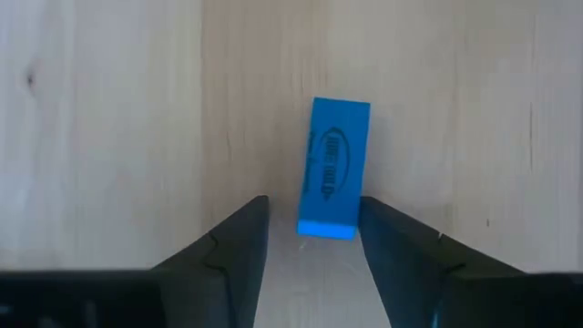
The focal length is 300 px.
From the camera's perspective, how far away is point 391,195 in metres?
0.10

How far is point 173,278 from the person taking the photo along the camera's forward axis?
0.04 m

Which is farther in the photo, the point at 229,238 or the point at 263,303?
the point at 263,303

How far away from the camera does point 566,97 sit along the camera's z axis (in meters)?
0.10

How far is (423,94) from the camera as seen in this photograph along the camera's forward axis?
10.0 cm

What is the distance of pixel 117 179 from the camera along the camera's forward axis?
0.340ft

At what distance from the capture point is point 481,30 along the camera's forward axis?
0.10 meters

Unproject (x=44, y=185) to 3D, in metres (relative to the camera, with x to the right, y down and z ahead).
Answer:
(-0.088, 0.008, 0.104)

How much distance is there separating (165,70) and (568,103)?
0.14m

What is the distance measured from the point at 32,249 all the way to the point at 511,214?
170mm

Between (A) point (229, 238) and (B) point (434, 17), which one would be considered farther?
(B) point (434, 17)

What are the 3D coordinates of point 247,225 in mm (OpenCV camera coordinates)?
(-12, 17, 80)

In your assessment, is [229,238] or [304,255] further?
[304,255]

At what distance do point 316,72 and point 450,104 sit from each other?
0.155 ft

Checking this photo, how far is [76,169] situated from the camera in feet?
0.34

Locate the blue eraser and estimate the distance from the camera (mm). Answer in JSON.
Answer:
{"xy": [332, 169], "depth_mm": 92}

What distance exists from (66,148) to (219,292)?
0.09 metres

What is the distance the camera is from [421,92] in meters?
0.10
